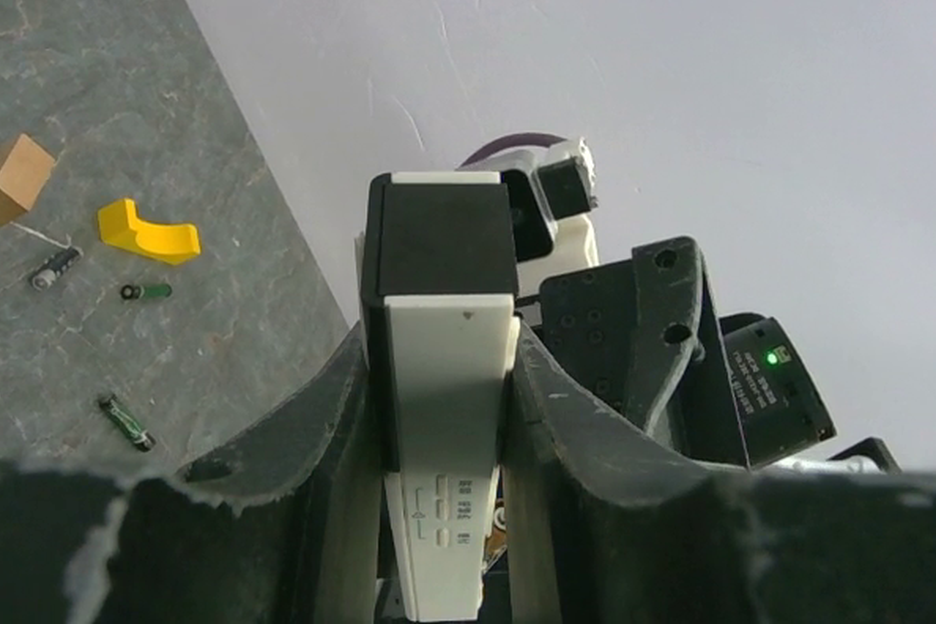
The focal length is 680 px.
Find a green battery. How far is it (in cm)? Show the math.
Location: (109, 404)
Opposite edges: (102, 396), (150, 450)
Apparent size = sqrt((150 - 102)**2 + (450 - 396)**2) = 72 px
Real size ~ 4.6 cm
Distance = focal length * real size / apparent size = 680 * 4.6 / 72 = 43.4 cm
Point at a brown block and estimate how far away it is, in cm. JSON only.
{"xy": [2, 191], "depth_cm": 37.4}
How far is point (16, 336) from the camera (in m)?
0.375
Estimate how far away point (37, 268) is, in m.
0.407
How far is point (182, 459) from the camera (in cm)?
45.7
